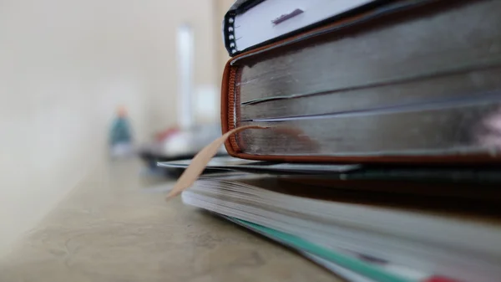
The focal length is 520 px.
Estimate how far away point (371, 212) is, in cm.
17.9
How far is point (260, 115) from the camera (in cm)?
21.5
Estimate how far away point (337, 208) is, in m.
0.183
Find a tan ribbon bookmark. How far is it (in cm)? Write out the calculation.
Location: (202, 161)
Opposite edges: (166, 198), (256, 125)
Span in pixels = √((256 - 166)² + (198 - 125)²) = 116 px
Physical span ≈ 4.5 cm
Distance from the camera = focal length × physical span / span in pixels = 520 × 4.5 / 116 = 20.2 cm
